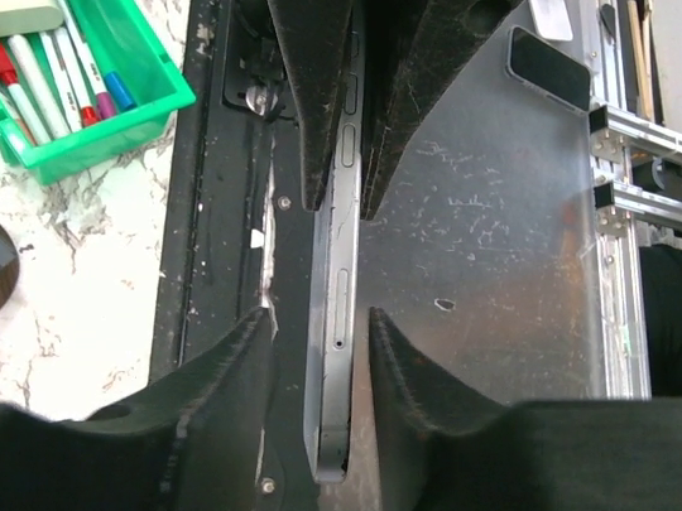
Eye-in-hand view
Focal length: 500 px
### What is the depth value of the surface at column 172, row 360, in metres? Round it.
That's 0.39 m.

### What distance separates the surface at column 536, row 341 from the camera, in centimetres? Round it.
Roughly 57 cm from the viewpoint.

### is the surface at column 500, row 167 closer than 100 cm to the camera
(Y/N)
Y

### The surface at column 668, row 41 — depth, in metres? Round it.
The camera is 2.22 m from the surface at column 668, row 41.

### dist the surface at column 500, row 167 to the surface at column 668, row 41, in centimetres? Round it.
I'd say 226 cm.

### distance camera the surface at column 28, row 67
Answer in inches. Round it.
I'd say 14 in.

